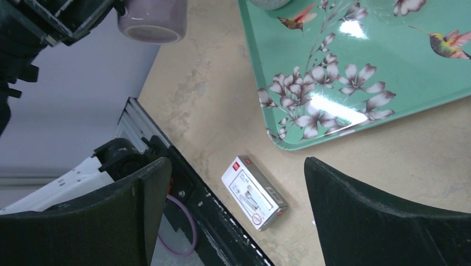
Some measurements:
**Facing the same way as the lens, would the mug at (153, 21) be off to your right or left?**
left

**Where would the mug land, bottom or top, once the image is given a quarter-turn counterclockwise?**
bottom

